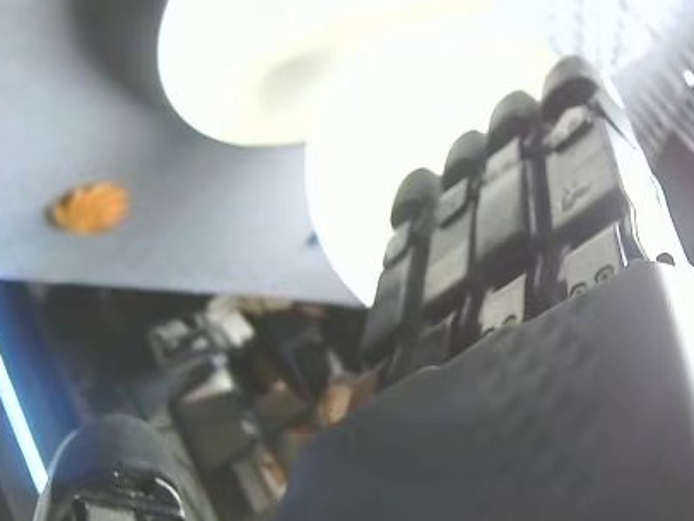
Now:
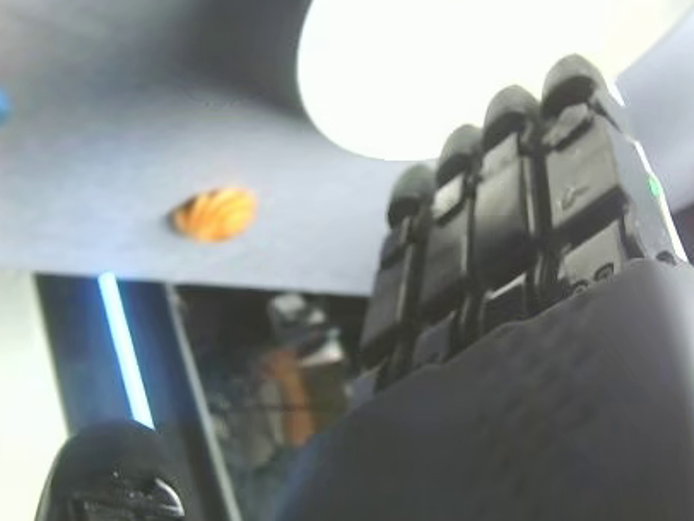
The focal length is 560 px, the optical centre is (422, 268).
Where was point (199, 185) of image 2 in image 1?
[75, 179]
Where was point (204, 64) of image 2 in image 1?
[76, 64]
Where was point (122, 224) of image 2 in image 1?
[2, 219]
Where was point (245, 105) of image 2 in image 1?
[115, 101]
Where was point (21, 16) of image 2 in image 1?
out of view
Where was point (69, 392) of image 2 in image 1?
out of view
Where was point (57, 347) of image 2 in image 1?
out of view
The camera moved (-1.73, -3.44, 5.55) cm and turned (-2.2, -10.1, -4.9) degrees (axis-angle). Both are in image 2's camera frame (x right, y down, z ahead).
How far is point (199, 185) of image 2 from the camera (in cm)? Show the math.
Same point in image 1: (75, 179)
Lens distortion: small
Corrected for the turn = (75, 179) rotated by (2.2, 10.1, 4.9) degrees = (206, 142)
Disparity in y = 142 − 185 = -43 px
Pixels from centre = 142 − 268 = -126 px
Depth = (focal length × move down − pixels from centre × move ahead) / disparity = (560 × (-3.44) − (-126) × 5.55) / (-43) = (-1926.4 − (-699.3)) / (-43) = -1227.1 / (-43) = 28.5 cm
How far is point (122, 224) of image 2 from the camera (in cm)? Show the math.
Same point in image 1: (2, 219)
Lens distortion: small
Corrected for the turn = (2, 219) rotated by (2.2, 10.1, 4.9) degrees = (144, 175)
Disparity in y = 175 − 224 = -49 px
Pixels from centre = 175 − 268 = -93 px
Depth = (focal length × move down − pixels from centre × move ahead) / disparity = (560 × (-3.44) − (-93) × 5.55) / (-49) = (-1926.4 − (-516.15)) / (-49) = -1410.25 / (-49) = 28.8 cm
